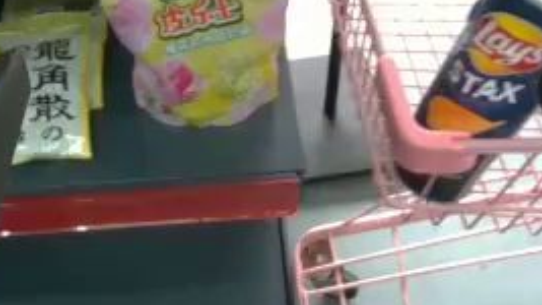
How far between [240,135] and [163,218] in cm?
11.3

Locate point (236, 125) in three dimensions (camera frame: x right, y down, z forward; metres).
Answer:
(-0.037, -0.029, 0.686)

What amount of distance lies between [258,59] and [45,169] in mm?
234

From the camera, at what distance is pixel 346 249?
3.804ft

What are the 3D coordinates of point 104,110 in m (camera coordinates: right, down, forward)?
(-0.176, -0.044, 0.691)

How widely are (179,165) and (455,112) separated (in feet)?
0.971

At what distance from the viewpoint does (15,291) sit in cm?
98.6

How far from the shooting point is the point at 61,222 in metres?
0.651

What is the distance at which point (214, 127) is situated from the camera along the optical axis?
68.3 cm

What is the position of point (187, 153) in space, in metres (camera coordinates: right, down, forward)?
(-0.084, 0.001, 0.664)

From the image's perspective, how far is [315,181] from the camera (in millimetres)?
1301

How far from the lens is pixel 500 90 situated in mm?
425

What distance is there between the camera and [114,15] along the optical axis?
588mm

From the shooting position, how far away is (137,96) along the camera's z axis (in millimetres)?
682

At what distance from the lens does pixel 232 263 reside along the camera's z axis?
1024 millimetres

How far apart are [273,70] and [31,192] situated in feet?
0.869

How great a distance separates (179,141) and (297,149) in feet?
0.388

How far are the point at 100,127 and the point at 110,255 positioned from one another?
397 millimetres
